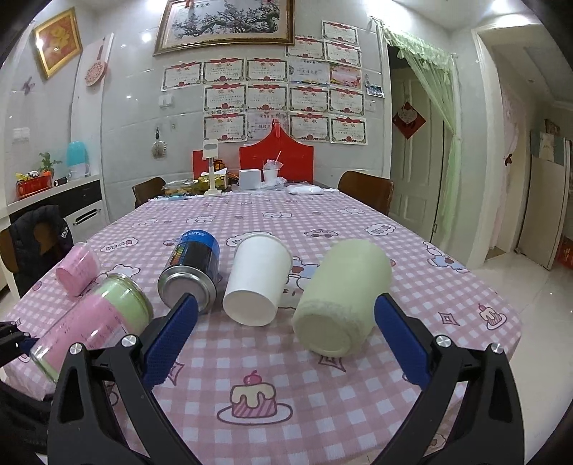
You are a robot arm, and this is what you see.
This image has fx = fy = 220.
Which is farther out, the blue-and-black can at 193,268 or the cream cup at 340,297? blue-and-black can
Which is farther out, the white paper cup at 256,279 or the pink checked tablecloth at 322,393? white paper cup
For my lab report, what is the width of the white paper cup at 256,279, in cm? 5.6
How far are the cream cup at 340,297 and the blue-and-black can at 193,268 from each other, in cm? 13.9
